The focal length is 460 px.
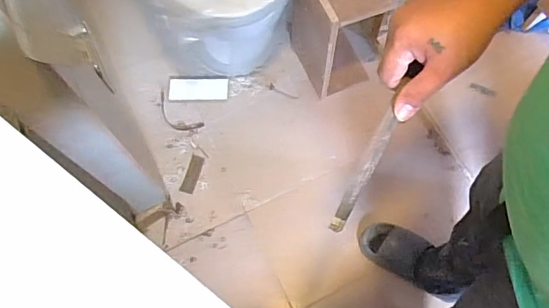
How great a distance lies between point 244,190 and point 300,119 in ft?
0.914

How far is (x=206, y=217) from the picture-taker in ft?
4.259

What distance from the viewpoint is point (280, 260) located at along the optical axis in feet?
4.163

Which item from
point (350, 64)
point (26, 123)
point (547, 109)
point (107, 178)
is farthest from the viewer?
point (350, 64)

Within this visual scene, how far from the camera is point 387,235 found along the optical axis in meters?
1.190

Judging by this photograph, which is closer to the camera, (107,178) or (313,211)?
(107,178)

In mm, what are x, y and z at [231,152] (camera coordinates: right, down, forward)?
(-130, -5, 1377)

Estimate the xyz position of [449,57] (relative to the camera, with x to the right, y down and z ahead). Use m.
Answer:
(0.150, -0.084, 0.393)

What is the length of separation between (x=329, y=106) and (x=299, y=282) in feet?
1.748

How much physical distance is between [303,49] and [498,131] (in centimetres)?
61.6

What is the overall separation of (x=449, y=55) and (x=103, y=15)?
1.437m

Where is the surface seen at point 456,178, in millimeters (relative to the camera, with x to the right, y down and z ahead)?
(530, 72, 1324)

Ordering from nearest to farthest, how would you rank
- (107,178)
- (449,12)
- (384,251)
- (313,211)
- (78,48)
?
(449,12) → (78,48) → (107,178) → (384,251) → (313,211)

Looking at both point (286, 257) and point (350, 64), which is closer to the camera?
point (286, 257)

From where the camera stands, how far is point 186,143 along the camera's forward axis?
137.9 cm

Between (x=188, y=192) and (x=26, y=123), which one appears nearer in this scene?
(x=26, y=123)

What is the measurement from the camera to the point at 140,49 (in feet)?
5.378

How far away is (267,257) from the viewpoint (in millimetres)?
1268

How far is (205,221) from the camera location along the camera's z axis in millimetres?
1292

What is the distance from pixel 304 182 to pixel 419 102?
92.0cm

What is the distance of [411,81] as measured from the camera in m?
0.419

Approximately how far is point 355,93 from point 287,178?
34.1 cm

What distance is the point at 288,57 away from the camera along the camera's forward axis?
1.469m
